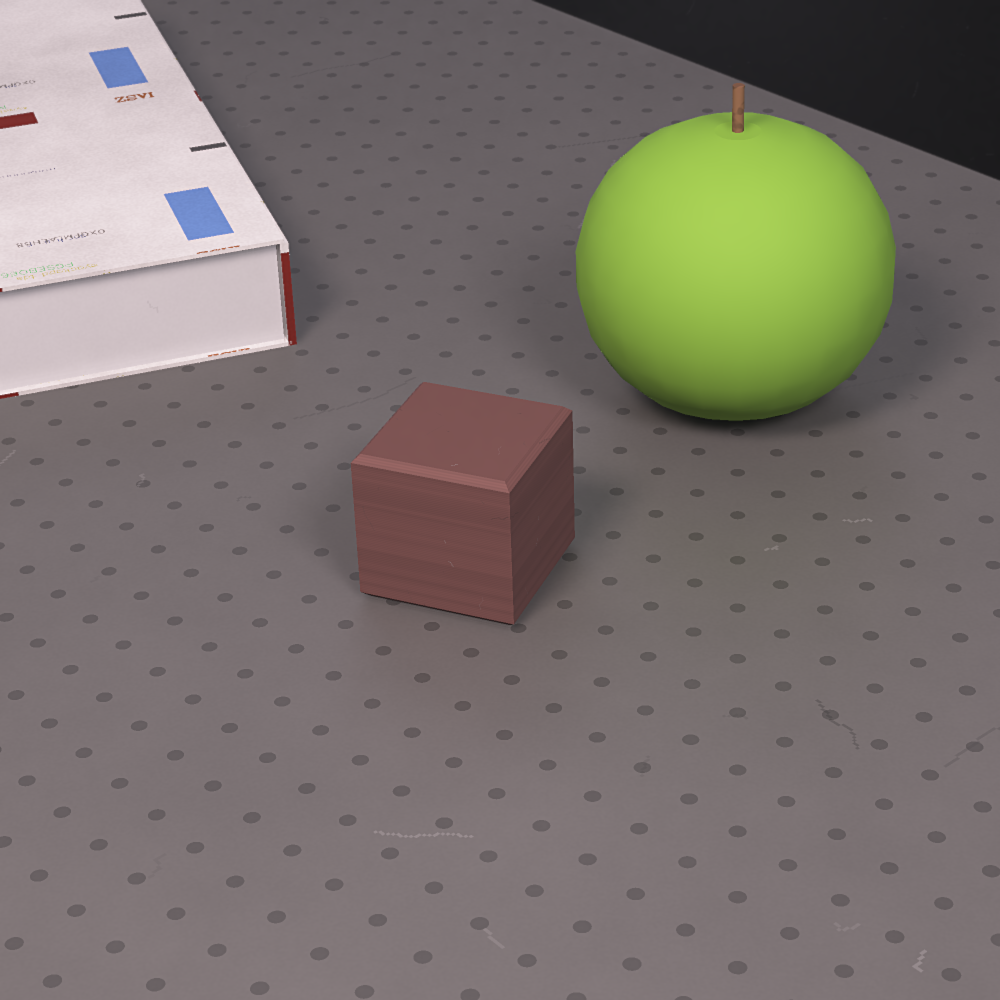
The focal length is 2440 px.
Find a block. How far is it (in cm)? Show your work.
Position in the image: (464, 501)
Edge pixels: (443, 610), (482, 392)
Span in the image = sqrt((482 - 443)**2 + (610 - 392)**2) = 221 px
Actual span ~ 4.4 cm
Depth = focal length * actual span / span in the image = 2440 * 4.4 / 221 = 48.6 cm
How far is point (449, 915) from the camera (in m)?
0.40
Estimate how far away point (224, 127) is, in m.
0.68
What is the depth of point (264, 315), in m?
0.57
